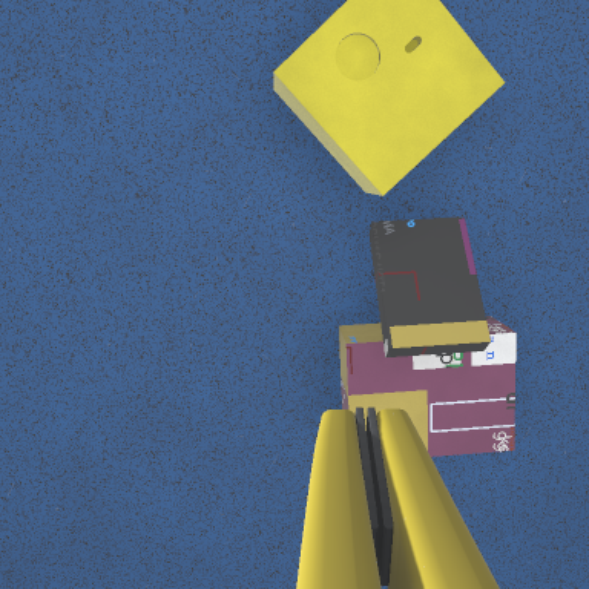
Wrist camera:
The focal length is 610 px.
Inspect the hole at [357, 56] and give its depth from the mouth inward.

~0.4 cm

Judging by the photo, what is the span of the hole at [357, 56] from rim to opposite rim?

~2.4 cm

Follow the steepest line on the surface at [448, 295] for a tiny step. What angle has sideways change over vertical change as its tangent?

~53 deg

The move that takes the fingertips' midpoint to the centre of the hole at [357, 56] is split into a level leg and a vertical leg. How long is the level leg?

~11.2 cm

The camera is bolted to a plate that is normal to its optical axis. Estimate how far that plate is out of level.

~11 deg

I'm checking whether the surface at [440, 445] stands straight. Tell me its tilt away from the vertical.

~90 deg

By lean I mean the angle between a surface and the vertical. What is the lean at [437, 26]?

~90 deg

